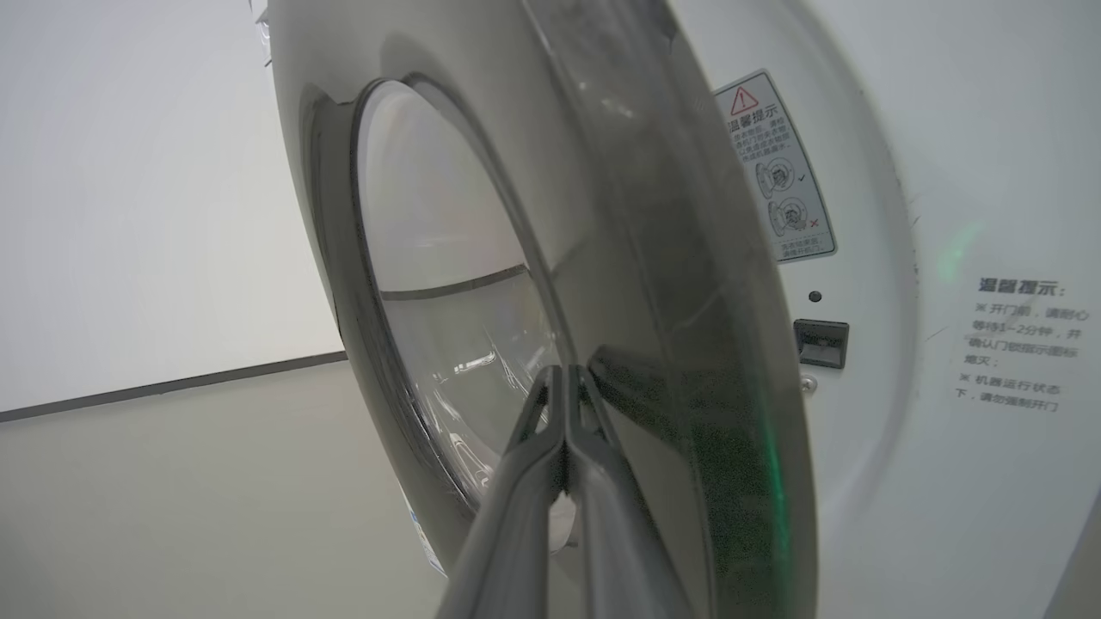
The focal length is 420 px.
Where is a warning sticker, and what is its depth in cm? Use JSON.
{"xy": [766, 143], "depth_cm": 19.3}
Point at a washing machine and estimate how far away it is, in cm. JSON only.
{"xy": [812, 194], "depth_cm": 18.8}
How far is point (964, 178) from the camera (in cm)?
14.8
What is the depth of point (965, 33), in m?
0.128
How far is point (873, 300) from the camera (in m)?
0.187
